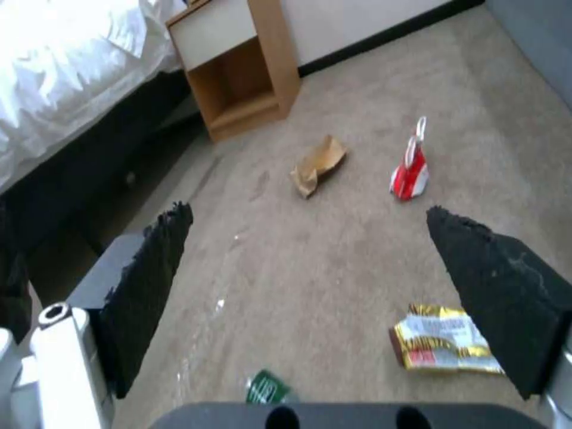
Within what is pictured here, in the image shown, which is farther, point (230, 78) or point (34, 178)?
point (230, 78)

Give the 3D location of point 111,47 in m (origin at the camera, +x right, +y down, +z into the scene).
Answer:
(-0.614, -0.442, 1.000)

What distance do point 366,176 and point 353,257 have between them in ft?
0.75

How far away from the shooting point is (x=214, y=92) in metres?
1.46

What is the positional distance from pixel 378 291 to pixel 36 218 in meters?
0.91

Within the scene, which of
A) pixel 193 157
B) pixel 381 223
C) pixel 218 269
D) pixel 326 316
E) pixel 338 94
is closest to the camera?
pixel 326 316

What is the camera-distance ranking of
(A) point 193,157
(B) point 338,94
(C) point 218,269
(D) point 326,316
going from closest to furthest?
(D) point 326,316 < (C) point 218,269 < (B) point 338,94 < (A) point 193,157

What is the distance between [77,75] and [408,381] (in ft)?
3.55

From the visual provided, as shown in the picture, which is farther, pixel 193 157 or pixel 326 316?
pixel 193 157

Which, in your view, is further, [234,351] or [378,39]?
[378,39]

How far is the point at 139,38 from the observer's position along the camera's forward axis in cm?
104.3

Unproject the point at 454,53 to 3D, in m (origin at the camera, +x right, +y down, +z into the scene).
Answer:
(0.593, -0.432, 1.020)

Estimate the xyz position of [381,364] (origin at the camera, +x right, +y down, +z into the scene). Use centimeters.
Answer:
(13.9, 16.6, 42.8)

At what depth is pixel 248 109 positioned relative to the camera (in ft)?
4.38

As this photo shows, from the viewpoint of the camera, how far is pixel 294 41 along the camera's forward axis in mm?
1486

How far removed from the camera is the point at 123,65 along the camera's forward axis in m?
1.03

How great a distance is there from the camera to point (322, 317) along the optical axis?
0.52 m

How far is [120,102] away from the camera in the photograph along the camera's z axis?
1.08m

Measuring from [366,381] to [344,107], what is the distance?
2.749ft

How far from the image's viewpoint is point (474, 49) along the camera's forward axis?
3.195ft

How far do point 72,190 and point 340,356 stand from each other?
897 mm

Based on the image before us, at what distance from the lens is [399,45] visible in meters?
1.29

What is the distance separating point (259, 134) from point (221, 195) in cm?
33.9
